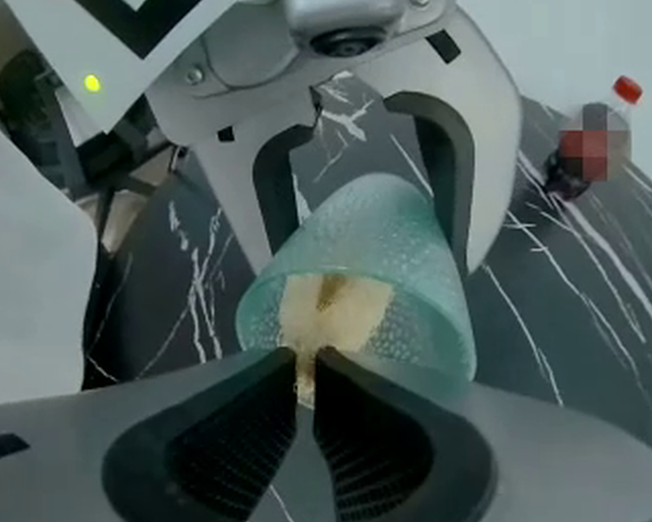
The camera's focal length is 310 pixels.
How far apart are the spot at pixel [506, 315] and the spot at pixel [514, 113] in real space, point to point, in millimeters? 214
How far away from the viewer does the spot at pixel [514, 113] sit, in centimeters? 10.0
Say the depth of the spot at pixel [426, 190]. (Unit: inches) 12.8
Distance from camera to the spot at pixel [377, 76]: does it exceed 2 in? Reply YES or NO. YES
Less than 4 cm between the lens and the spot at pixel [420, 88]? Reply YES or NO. NO
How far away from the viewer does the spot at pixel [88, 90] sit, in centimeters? 6.9
